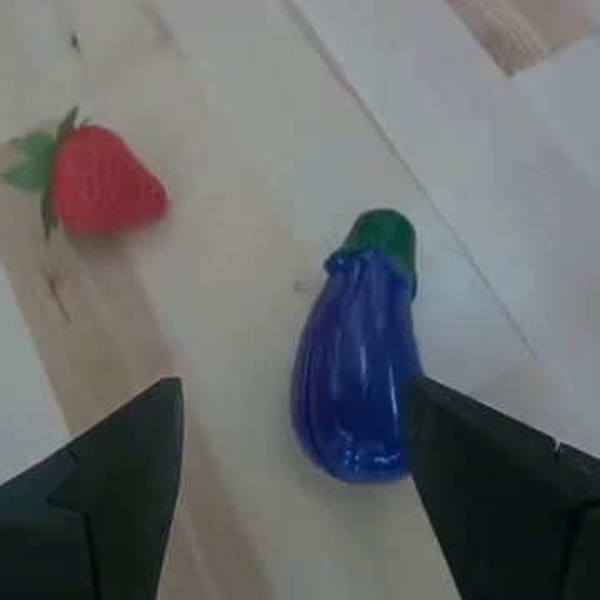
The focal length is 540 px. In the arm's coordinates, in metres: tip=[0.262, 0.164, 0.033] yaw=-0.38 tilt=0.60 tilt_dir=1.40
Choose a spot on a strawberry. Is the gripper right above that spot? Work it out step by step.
Strawberry: at (97, 185)
Going straight down, the gripper lands at: (302, 403)
Error right in the image ~ -0.060 m
Error up in the image ~ 0.063 m
Image right, in the arm's axes = (cos(yaw), sin(yaw)) = (cos(-0.38), sin(-0.38)) = (0.929, -0.371)
Image up, in the arm's axes = (-sin(yaw), cos(yaw)) = (0.371, 0.929)
Move = error right * image right + error up * image up = -0.060 * (0.929, -0.371) + 0.063 * (0.371, 0.929) = (-0.032, 0.081) m
Target = tip + move = (0.262, 0.164) + (-0.032, 0.081) = (0.230, 0.245) m
Distance to move = sqrt((-0.032)**2 + 0.081**2) = 0.087 m
Lined up (within 0.02 m)? 0.087 >= 0.02, so no
